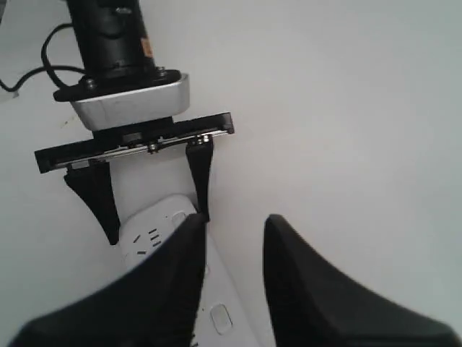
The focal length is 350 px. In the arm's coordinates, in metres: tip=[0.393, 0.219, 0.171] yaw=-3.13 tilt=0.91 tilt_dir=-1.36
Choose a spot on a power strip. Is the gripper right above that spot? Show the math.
Power strip: pixel (221, 324)
Spot straight below the gripper: (283, 319)
Offset right in the picture: about -0.043 m
Offset up in the picture: about -0.006 m
Picture right, in the arm's axes = (cos(yaw), sin(yaw)) = (cos(-3.13), sin(-3.13)) = (-1.000, -0.012)
Picture up, in the arm's axes = (-sin(yaw), cos(yaw)) = (0.012, -1.000)
Move = offset right * picture right + offset up * picture up = -0.043 * (-1.000, -0.012) + (-0.006) * (0.012, -1.000) = (0.043, 0.007) m
Target = tip + move = (0.393, 0.219) + (0.043, 0.007) = (0.436, 0.226) m
Distance to move = sqrt(0.043^2 + 0.007^2) = 0.044 m
Lined up (within 0.02 m)? 0.044 >= 0.02, so no
